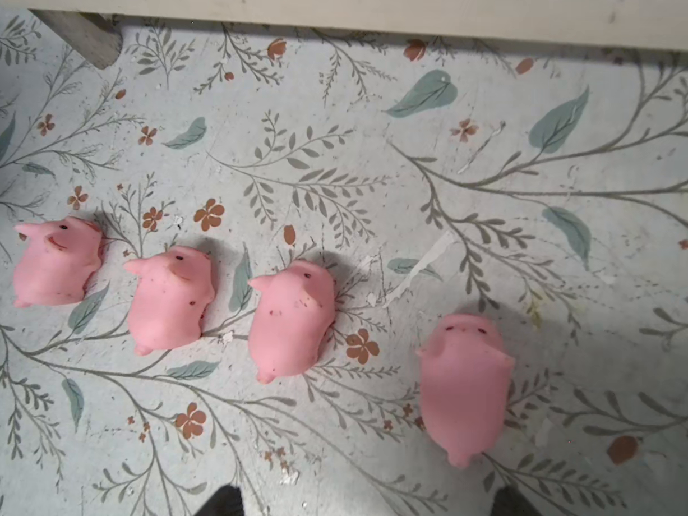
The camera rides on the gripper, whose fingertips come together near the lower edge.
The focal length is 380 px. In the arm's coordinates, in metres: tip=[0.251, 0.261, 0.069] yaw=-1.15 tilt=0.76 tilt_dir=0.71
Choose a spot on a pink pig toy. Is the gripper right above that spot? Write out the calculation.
Pink pig toy: at (176, 291)
Where the gripper would land: (402, 465)
Offset right in the picture ≈ -0.093 m
Offset up in the picture ≈ 0.066 m
Picture right, in the arm's axes = (cos(yaw), sin(yaw)) = (cos(-1.15), sin(-1.15)) = (0.408, -0.913)
Picture up, in the arm's axes = (-sin(yaw), cos(yaw)) = (0.913, 0.408)
Move = offset right × picture right + offset up × picture up = -0.093 × (0.408, -0.913) + 0.066 × (0.913, 0.408) = (0.022, 0.112) m
New position = tip + move = (0.251, 0.261) + (0.022, 0.112) = (0.273, 0.373) m
Distance to move = √(0.022² + 0.112²) = 0.114 m
Lined up (within 0.02 m)? 0.114 ≥ 0.02, so no
